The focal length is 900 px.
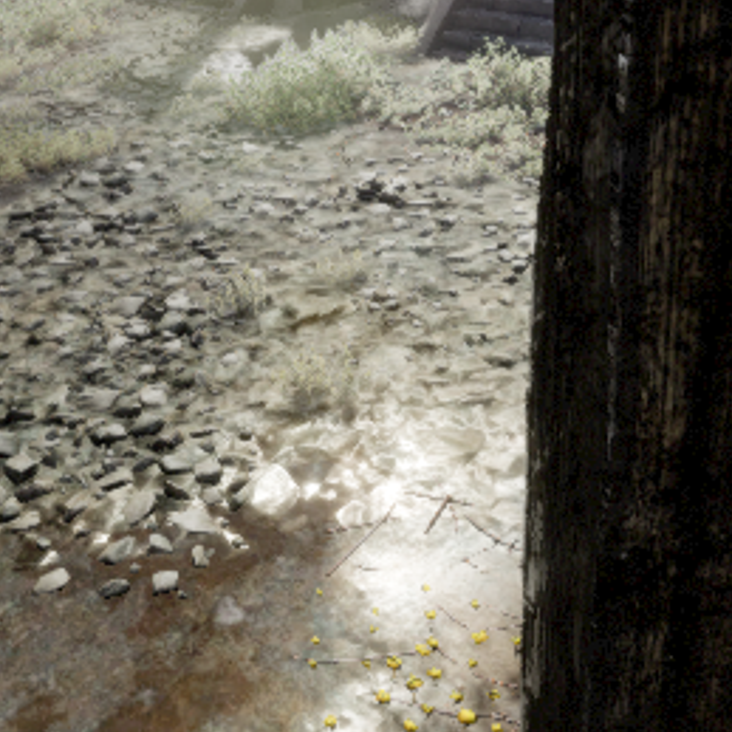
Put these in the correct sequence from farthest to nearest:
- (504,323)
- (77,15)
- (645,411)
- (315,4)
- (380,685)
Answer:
(315,4) > (77,15) > (504,323) > (380,685) > (645,411)

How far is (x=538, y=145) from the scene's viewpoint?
834 centimetres

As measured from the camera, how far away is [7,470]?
4.96 meters

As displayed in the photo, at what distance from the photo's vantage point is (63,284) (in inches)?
269

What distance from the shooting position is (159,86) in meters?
11.3

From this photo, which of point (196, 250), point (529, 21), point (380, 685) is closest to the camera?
point (380, 685)

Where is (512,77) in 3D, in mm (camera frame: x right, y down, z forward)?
(1691, -3375, 10258)

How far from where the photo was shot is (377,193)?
7.86 meters

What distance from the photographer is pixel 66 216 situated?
789 centimetres

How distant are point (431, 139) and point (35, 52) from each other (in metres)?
7.23

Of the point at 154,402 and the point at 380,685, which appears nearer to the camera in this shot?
the point at 380,685

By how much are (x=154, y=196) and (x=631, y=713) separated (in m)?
7.47

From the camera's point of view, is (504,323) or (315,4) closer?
(504,323)

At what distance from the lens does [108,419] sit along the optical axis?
5363 millimetres

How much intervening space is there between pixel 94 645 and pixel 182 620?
1.25 ft

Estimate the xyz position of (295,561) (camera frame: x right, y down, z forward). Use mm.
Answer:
(-345, 883, 4388)

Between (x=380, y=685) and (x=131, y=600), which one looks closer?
(x=380, y=685)

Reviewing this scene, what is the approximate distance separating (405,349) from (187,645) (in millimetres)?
2453

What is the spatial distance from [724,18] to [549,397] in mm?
608

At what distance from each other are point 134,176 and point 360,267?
125 inches

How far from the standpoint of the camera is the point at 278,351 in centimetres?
588

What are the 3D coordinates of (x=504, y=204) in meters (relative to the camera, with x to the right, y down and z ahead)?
(1.15, -1.39, 7.59)

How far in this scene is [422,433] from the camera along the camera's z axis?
5.12 metres
